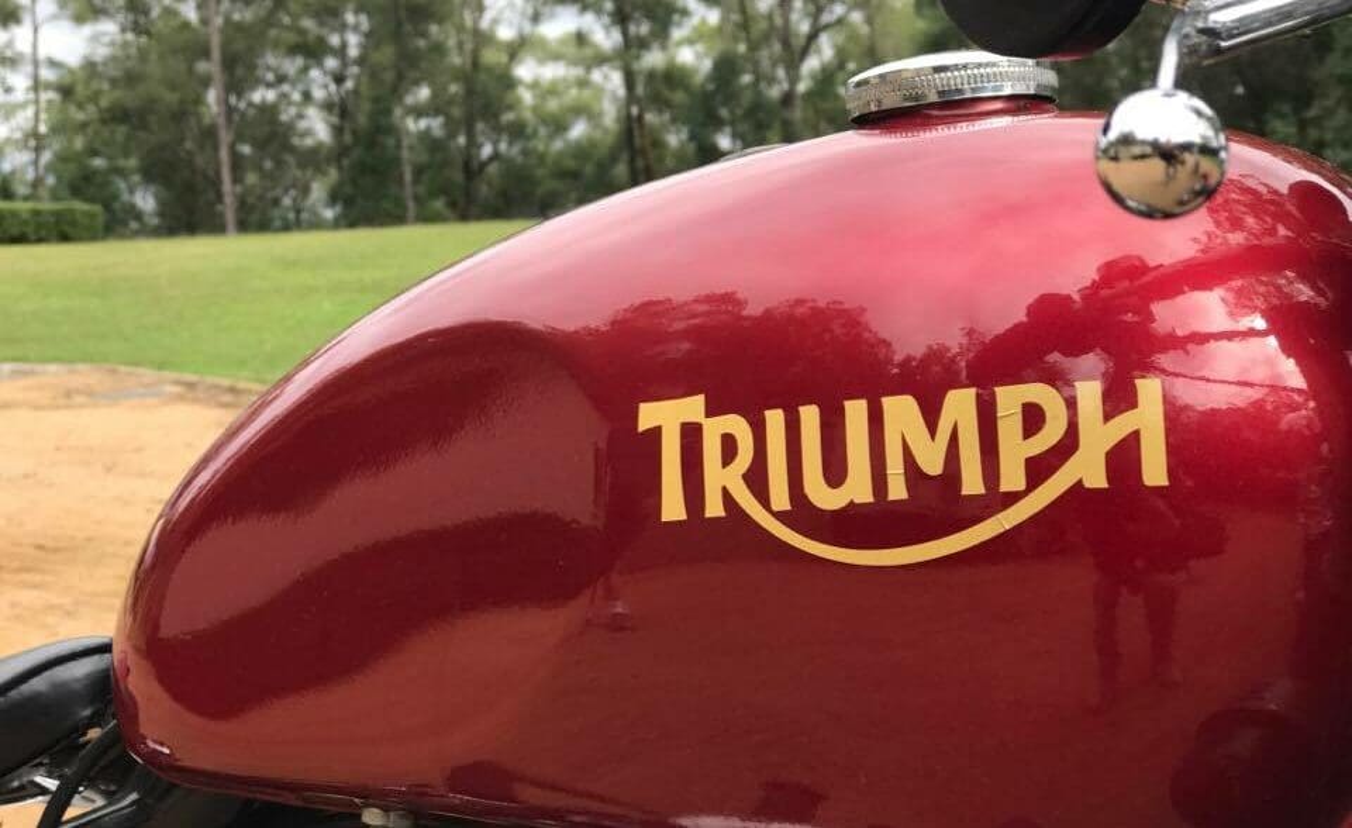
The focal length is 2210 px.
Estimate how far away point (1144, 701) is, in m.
0.612
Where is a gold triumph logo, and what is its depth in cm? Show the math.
Location: (904, 459)
Edge pixels: (664, 472), (1162, 442)
Size in the image = √((1162 − 664)² + (472 − 442)²) = 499 px
Actual size ≈ 14.0 cm
Distance = focal length × actual size ÷ size in the image = 2210 × 14.0 ÷ 499 = 62.0 cm
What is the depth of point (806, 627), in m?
0.637
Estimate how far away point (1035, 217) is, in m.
0.635
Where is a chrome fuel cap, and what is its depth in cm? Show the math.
Location: (944, 80)
Edge pixels: (845, 92), (1054, 69)
Size in the image = √((1054 − 845)² + (92 − 69)²) = 210 px
Actual size ≈ 6.7 cm
Distance = focal length × actual size ÷ size in the image = 2210 × 6.7 ÷ 210 = 70.5 cm
